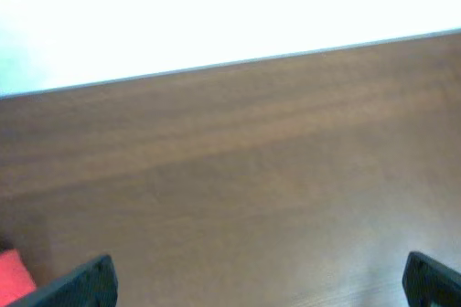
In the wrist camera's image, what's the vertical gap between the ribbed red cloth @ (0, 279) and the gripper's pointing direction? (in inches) The up/down offset of the ribbed red cloth from the tool axis, in the end effector's frame, is 7.2in down.
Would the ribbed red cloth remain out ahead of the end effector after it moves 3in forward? yes
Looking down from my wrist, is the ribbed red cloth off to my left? yes
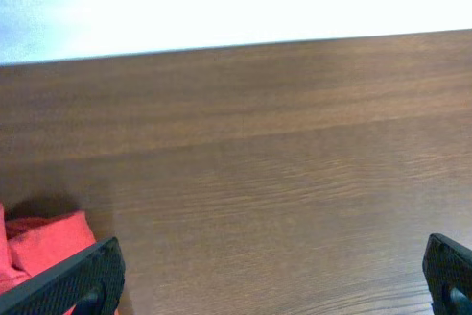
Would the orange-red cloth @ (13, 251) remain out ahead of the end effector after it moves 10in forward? no
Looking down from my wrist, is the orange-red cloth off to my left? yes
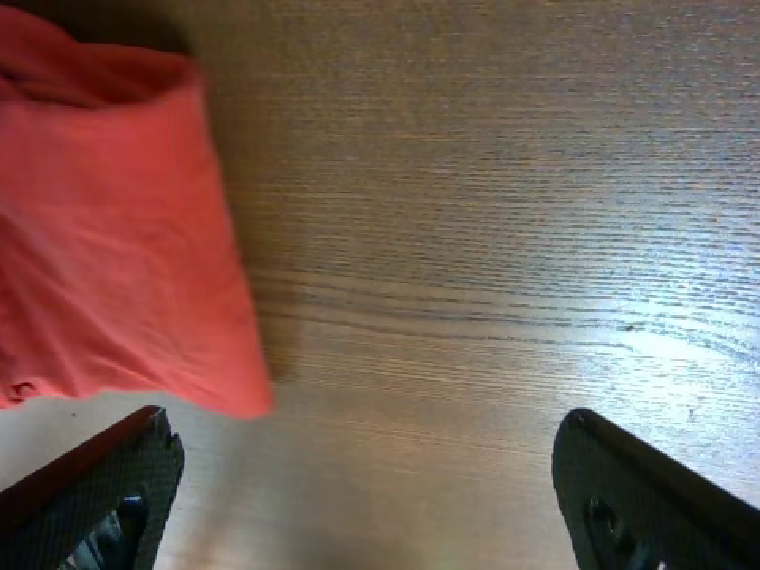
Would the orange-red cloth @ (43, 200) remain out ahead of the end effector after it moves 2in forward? yes
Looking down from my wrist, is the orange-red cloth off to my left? yes
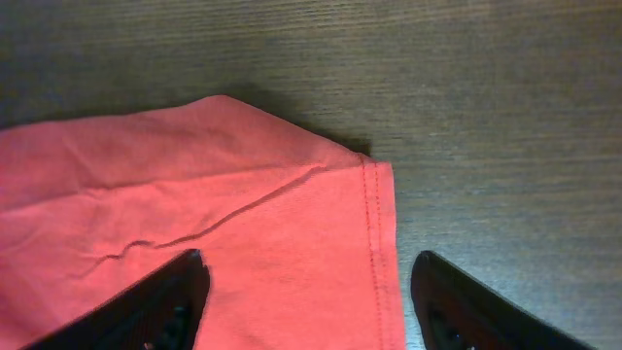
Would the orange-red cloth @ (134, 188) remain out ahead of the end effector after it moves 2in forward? yes
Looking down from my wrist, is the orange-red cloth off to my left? yes
